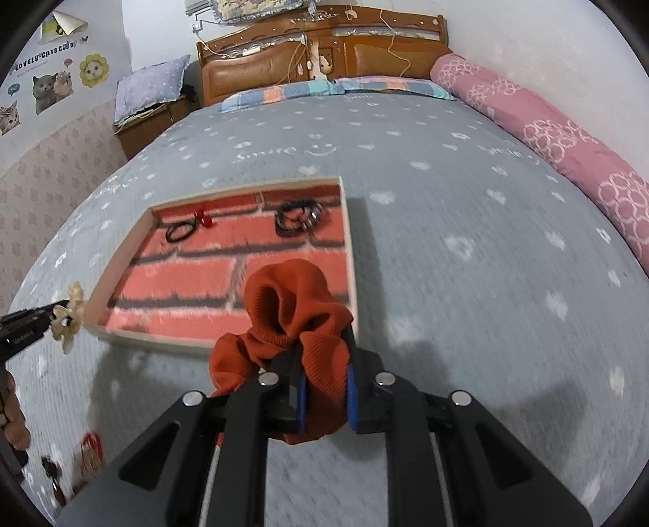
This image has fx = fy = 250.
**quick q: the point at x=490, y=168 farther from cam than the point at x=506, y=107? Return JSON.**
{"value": false}

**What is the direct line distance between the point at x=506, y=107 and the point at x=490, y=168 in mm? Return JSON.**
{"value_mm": 572}

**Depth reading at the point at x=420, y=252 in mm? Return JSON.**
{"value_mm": 263}

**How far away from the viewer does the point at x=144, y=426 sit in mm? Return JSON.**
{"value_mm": 146}

